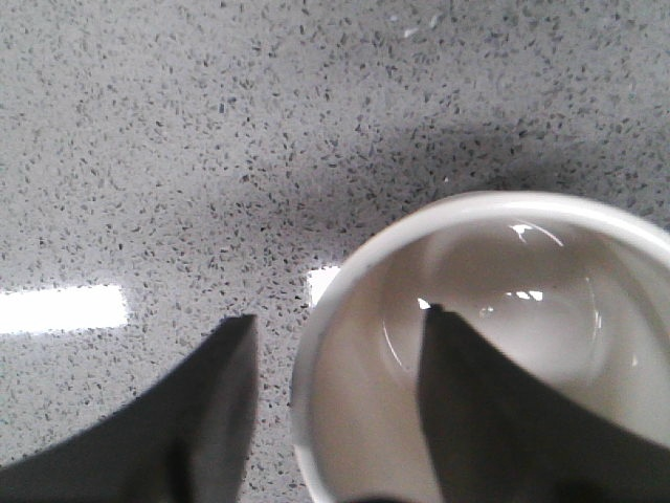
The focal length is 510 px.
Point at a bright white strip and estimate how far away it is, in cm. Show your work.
Location: (77, 308)
Edges: (61, 288), (64, 329)
Size in pixels = sqrt((64 - 61)^2 + (329 - 288)^2) = 41 px
Real size ≈ 1.8 cm
Distance = focal length * real size / size in pixels = 510 * 1.8 / 41 = 22.4 cm
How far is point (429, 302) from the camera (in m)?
0.189
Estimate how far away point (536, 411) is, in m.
0.078
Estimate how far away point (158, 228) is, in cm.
21.3
